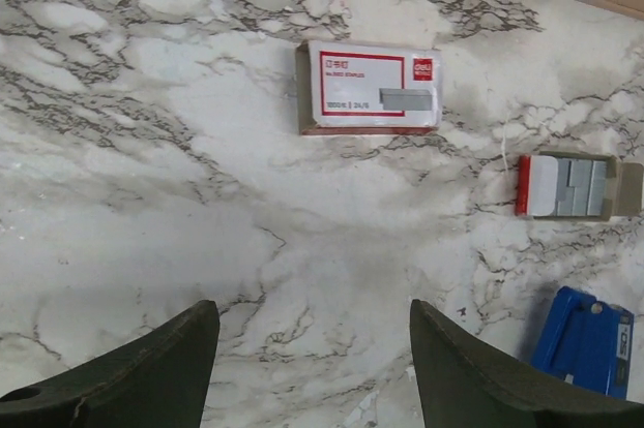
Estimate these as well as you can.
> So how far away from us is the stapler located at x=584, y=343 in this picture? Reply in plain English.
Looks like 26.4 cm.
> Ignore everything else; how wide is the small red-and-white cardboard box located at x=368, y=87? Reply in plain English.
About 3.8 cm, judging by the image.
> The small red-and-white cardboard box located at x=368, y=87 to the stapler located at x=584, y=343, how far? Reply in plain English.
About 19.5 cm, straight-line.
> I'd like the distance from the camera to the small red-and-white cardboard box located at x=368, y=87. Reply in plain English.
The camera is 20.3 cm from the small red-and-white cardboard box located at x=368, y=87.
